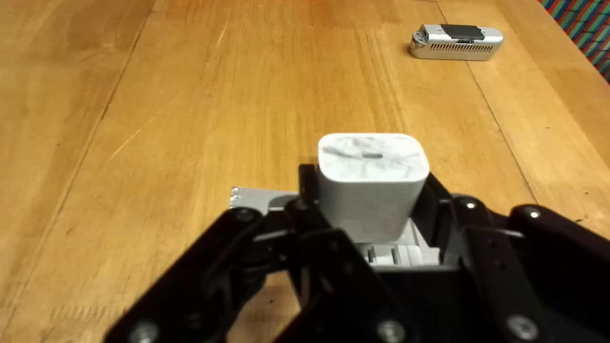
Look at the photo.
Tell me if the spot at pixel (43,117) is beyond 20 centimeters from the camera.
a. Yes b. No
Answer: a. Yes
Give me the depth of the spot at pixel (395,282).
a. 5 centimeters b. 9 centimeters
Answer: b. 9 centimeters
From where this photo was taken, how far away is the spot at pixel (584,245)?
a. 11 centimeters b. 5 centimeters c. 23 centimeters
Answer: a. 11 centimeters
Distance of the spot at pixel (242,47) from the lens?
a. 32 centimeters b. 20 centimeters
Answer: a. 32 centimeters
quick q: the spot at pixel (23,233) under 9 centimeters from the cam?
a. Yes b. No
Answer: b. No
